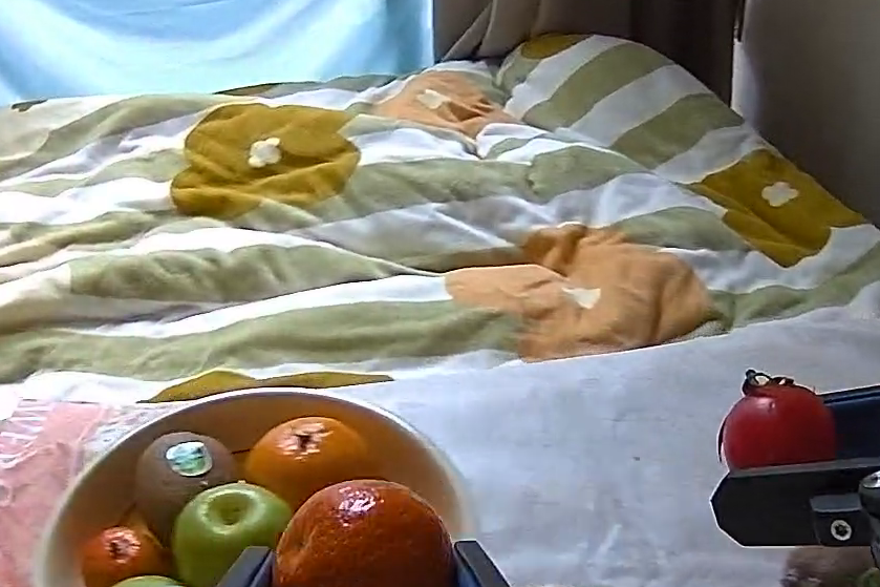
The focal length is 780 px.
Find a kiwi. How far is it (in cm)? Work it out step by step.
Pixel: (179, 466)
Edges: (140, 512), (217, 441)
Apparent size = sqrt((217 - 140)^2 + (512 - 441)^2) = 105 px
Real size ≈ 5.0 cm
Depth = focal length * real size / apparent size = 780 * 5.0 / 105 = 37.1 cm
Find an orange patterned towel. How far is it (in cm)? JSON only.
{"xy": [22, 462], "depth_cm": 42.3}
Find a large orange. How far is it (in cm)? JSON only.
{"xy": [361, 580], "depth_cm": 13.0}
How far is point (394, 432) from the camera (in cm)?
38.3
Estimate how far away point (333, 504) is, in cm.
13.9
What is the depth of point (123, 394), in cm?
76.4
